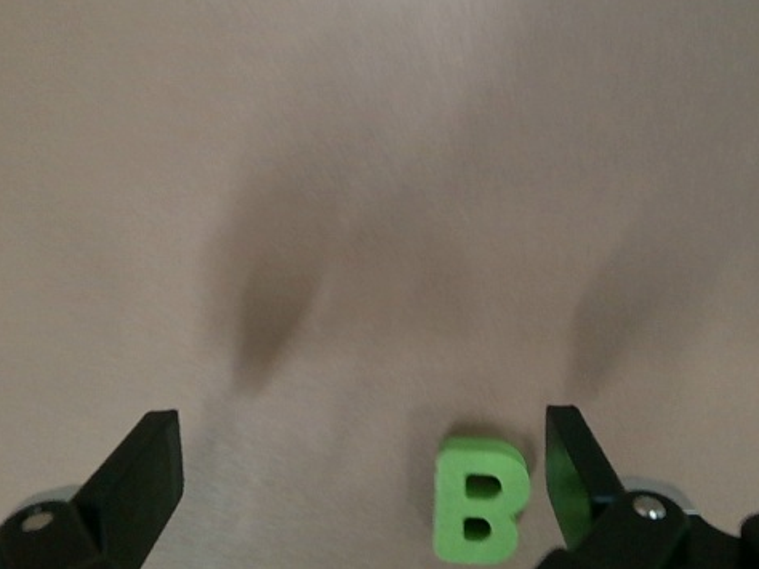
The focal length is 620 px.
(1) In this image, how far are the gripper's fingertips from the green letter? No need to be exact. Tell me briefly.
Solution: About 0.04 m.
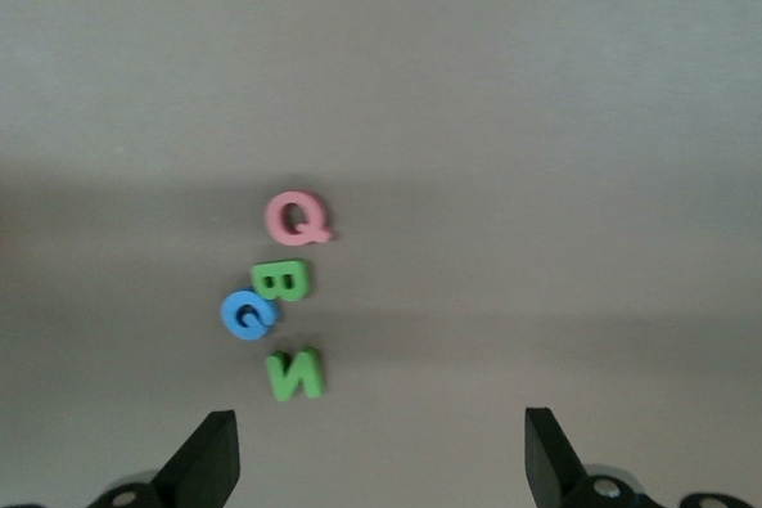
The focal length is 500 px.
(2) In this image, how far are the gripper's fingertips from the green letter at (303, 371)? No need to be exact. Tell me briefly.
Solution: About 0.15 m.
